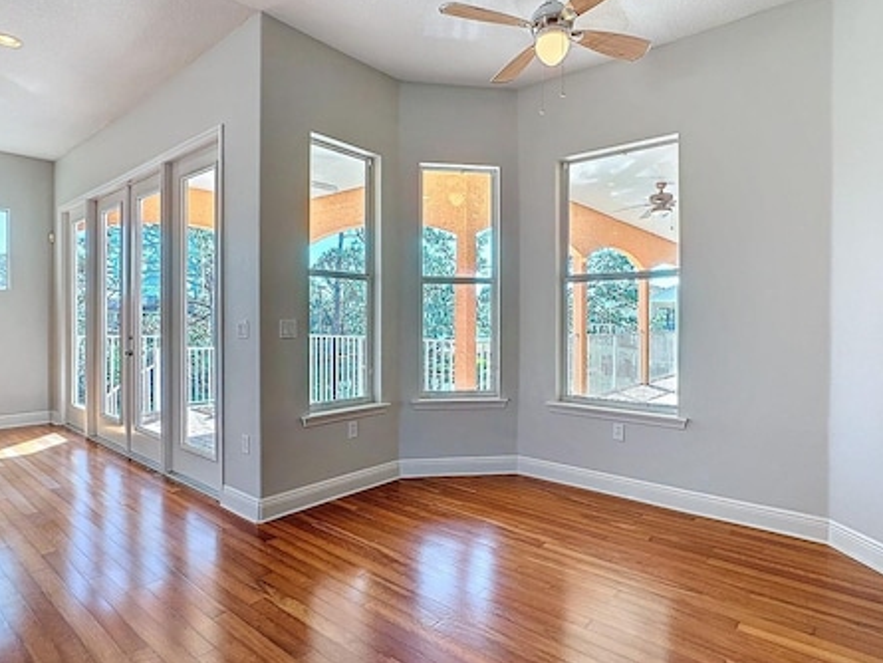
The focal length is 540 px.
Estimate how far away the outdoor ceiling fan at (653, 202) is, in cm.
355.6
